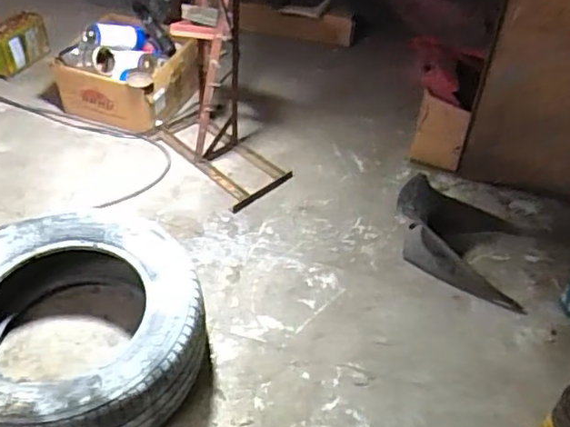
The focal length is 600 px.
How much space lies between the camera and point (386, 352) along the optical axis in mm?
1481

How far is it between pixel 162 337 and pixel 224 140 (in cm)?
92.3

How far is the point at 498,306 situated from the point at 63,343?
1111 millimetres

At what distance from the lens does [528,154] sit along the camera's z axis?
5.473 feet

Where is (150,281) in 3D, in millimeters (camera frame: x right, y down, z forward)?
(-317, 160, 1420)

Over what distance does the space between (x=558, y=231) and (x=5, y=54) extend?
2.057 m

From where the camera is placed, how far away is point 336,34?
242.5cm

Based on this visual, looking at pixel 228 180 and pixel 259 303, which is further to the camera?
pixel 228 180

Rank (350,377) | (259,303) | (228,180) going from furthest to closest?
(228,180), (259,303), (350,377)

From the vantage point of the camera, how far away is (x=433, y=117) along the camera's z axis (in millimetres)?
1822

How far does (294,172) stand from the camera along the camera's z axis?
196.5cm

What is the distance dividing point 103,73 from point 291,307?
1025 millimetres

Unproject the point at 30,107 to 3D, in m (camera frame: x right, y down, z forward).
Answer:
(-0.916, -0.381, 2.169)

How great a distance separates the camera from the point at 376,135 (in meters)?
2.076

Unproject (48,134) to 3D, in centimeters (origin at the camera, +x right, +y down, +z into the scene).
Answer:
(-81.4, -27.4, 207.7)

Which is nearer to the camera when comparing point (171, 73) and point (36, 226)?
point (36, 226)

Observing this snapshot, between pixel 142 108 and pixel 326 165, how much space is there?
0.641 meters

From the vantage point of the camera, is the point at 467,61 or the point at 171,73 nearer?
the point at 467,61

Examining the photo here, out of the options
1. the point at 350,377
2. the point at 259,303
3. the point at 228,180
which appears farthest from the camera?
the point at 228,180

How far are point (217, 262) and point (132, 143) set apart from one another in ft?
1.961

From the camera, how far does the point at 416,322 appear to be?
5.088 ft

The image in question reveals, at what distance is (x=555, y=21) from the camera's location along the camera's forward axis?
1368 mm

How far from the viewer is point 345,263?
1706 mm
